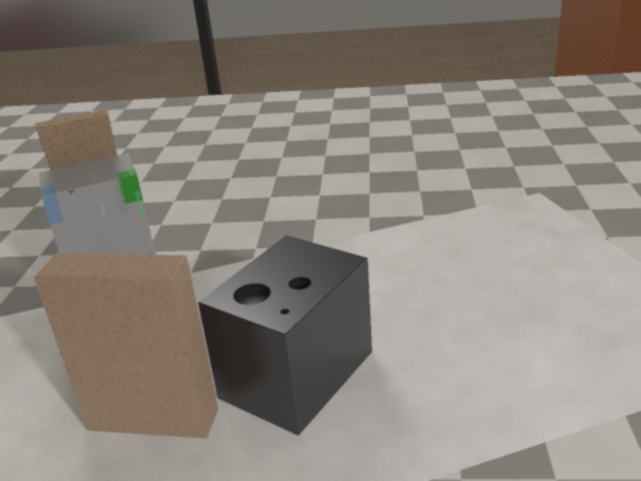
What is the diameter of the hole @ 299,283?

14 millimetres

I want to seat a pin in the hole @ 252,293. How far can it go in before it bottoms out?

8 millimetres

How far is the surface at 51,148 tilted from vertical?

26°

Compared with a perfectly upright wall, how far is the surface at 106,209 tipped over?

0°

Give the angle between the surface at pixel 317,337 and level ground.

90°

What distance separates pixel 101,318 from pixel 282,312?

97 millimetres

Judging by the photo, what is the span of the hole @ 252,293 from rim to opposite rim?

22 millimetres

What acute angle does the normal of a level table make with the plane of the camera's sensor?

30°

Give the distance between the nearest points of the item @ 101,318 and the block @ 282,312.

7 millimetres

